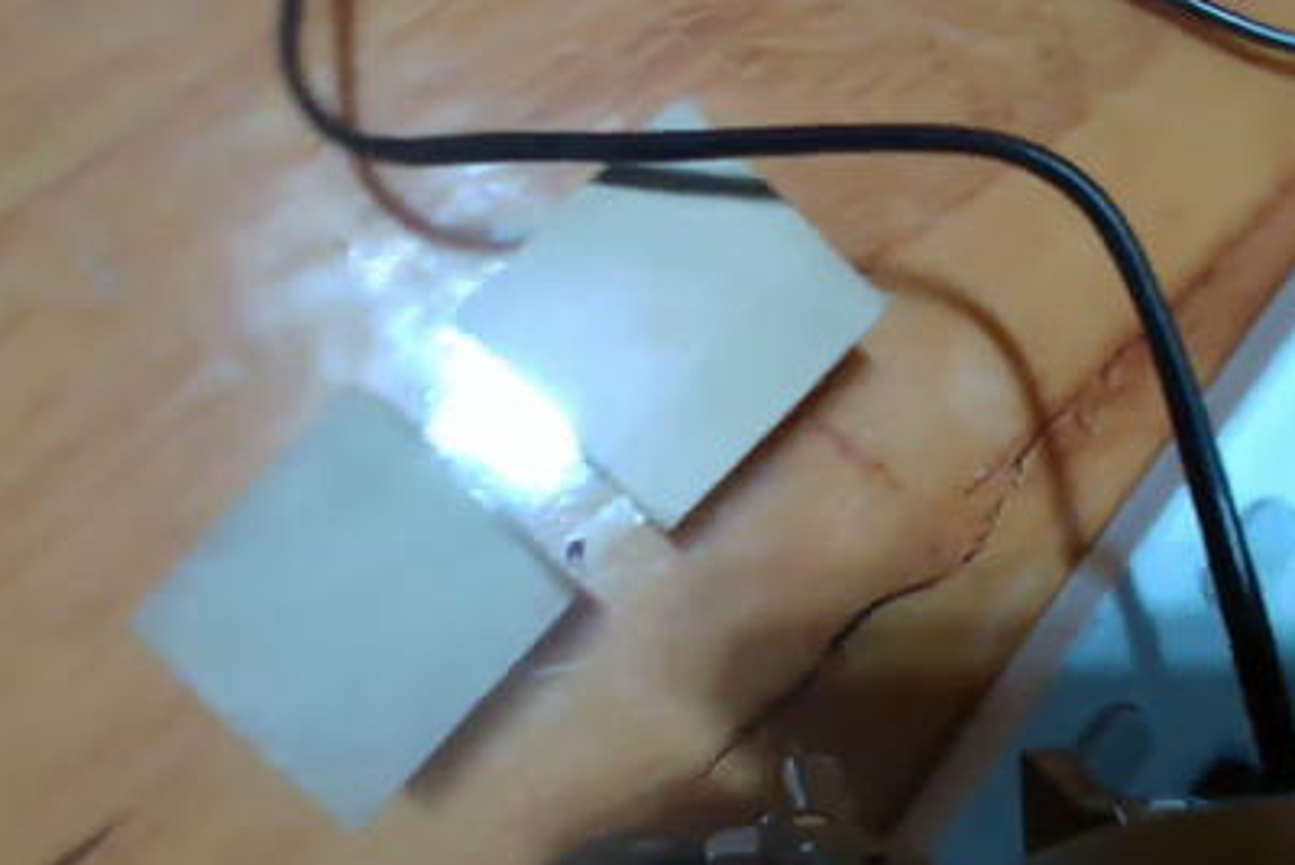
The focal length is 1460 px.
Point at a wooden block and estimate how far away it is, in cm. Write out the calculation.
Location: (357, 600)
Opposite edges: (241, 730), (462, 489)
Size in pixels = sqrt((462 - 241)**2 + (730 - 489)**2) = 327 px
Real size ~ 4.8 cm
Depth = focal length * real size / size in pixels = 1460 * 4.8 / 327 = 21.4 cm
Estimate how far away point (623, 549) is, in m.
0.275
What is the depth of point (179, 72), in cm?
27.6
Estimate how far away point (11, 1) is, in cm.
27.6
